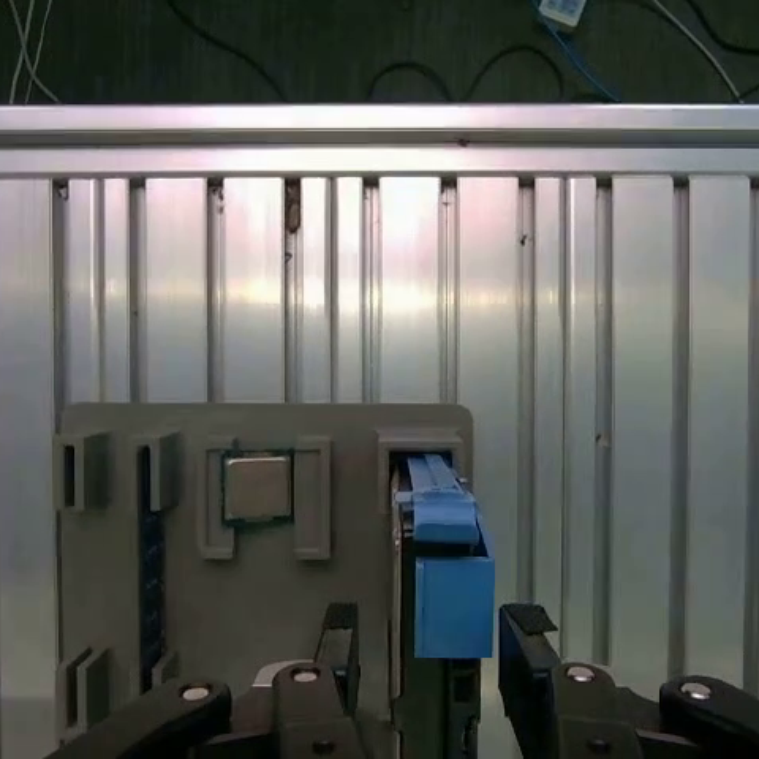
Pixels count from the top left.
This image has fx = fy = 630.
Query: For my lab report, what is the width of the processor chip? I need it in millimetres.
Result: 33
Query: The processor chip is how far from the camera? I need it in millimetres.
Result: 305
